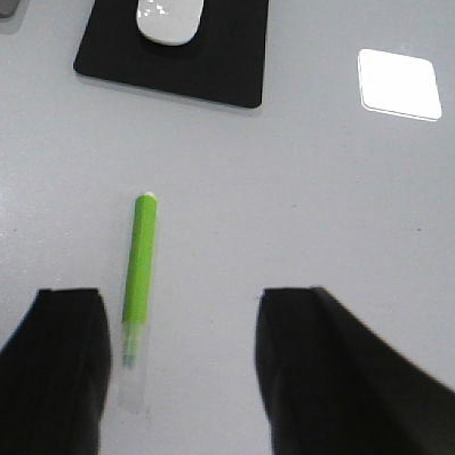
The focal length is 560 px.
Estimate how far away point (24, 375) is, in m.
0.084
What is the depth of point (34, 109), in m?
0.448
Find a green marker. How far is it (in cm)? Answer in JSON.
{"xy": [145, 205], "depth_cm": 40.2}
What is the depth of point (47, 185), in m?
0.410
